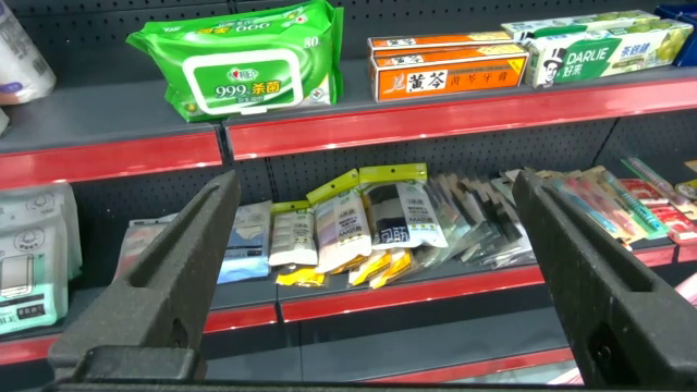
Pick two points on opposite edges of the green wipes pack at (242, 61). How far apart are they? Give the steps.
Physical size ≈ 18.5 cm
Edge pixels: (164, 72), (340, 49)
Size in pixels = √((340 - 164)² + (72 - 49)²) = 177 px
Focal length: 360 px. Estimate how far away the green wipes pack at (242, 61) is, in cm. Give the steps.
Distance = focal length · physical size / size in pixels = 360 · 18.5 / 177 = 37.6 cm
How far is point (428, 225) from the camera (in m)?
0.700
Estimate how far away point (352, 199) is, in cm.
77.3
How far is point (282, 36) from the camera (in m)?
0.357
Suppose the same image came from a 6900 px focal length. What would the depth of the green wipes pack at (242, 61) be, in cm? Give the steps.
Distance = focal length · physical size / size in pixels = 6900 · 18.5 / 177 = 721.2 cm
